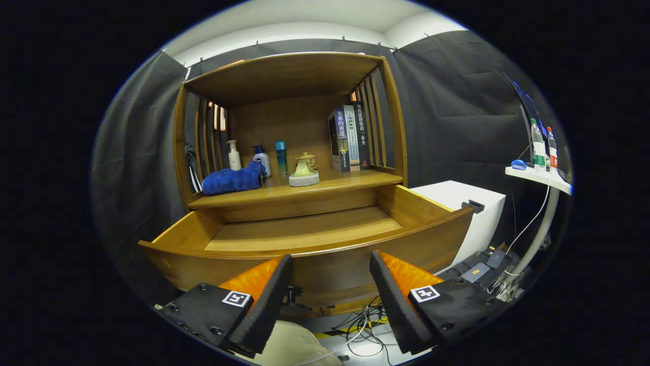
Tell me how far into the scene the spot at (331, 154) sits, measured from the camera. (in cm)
70.2 cm.
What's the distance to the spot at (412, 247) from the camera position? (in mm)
156 mm.
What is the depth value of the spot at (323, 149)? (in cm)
69.1 cm.
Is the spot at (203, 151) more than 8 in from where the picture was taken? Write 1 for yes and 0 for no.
1
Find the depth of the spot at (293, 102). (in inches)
24.1 in.
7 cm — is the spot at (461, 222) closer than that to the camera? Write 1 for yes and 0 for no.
0
